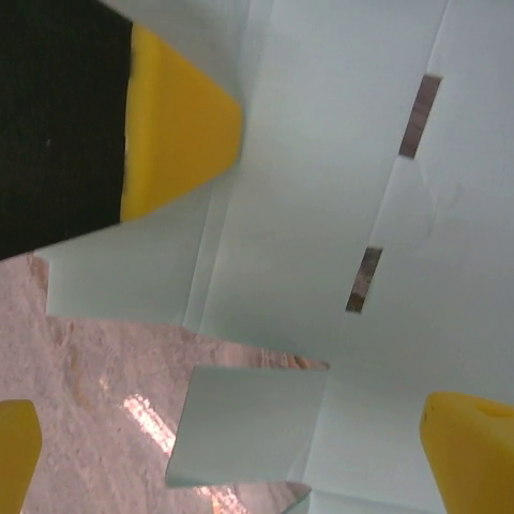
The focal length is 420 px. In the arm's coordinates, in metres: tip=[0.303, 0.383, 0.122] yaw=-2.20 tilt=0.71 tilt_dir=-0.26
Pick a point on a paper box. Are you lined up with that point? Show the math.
Paper box: pixel (251, 261)
Spot straight below the gripper: (254, 402)
Error right in the picture ≈ 0.003 m
Error up in the picture ≈ 0.038 m
Picture right, in the arm's axes = (cos(yaw), sin(yaw)) = (cos(-2.20), sin(-2.20)) = (-0.589, -0.808)
Picture up, in the arm's axes = (-sin(yaw), cos(yaw)) = (0.808, -0.589)
Move = error right × picture right + error up × picture up = 0.003 × (-0.589, -0.808) + 0.038 × (0.808, -0.589) = (0.029, -0.025) m
Goal = tip + move = (0.303, 0.383) + (0.029, -0.025) = (0.332, 0.358) m
Length of the move = √(0.029² + (-0.025)²) = 0.038 m
Lined up (within 0.02 m)? 0.038 ≥ 0.02, so no
